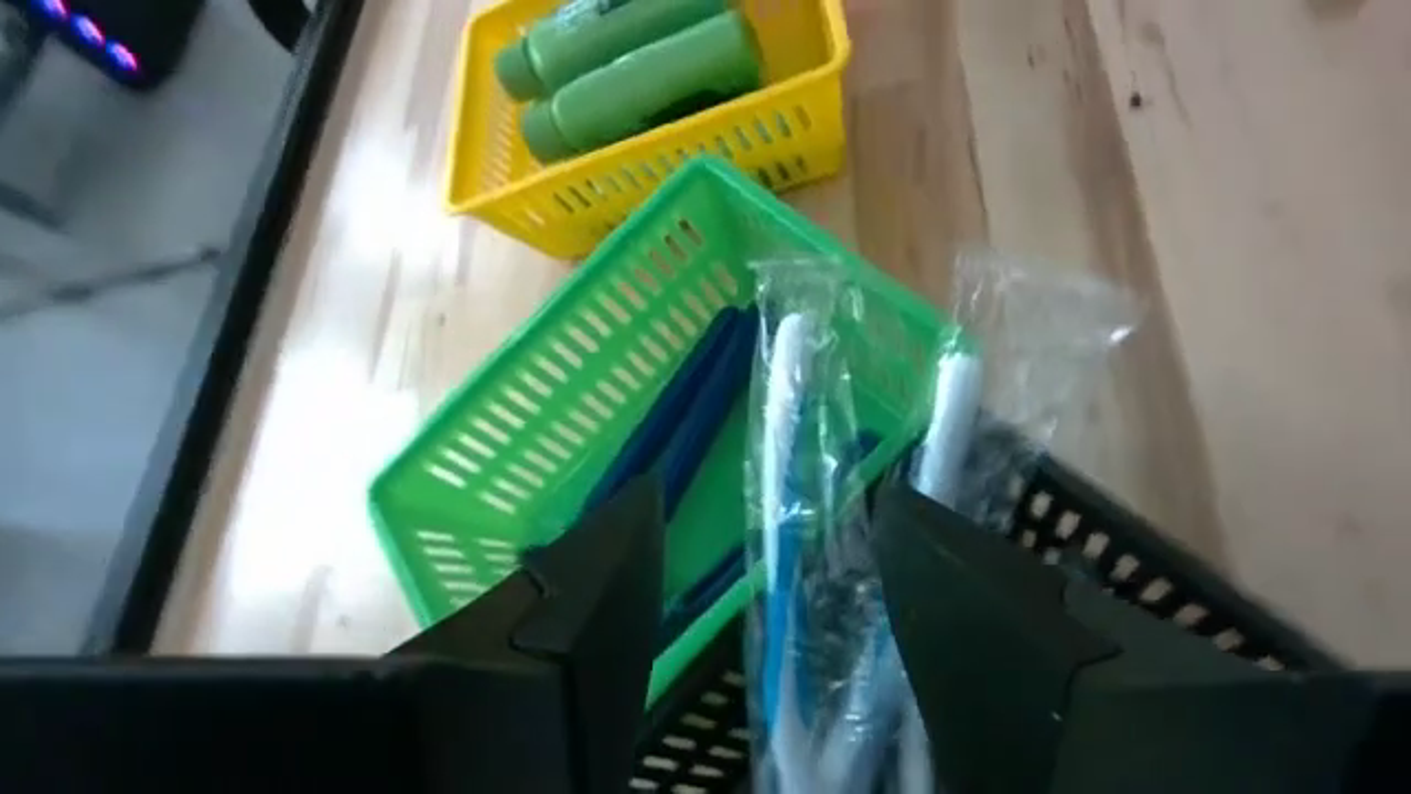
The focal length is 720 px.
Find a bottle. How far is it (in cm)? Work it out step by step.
Pixel: (693, 69)
Endpoints: (526, 139), (754, 44)
Apparent size = sqrt((754 - 526)**2 + (139 - 44)**2) = 247 px
Physical size ~ 10.9 cm
Distance = focal length * physical size / apparent size = 720 * 10.9 / 247 = 31.8 cm
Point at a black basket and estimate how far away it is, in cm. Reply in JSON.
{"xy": [702, 764], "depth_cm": 19.9}
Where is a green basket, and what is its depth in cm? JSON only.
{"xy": [488, 484], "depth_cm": 26.2}
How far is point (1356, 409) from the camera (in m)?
0.200
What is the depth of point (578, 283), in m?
0.239
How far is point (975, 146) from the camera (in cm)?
29.9
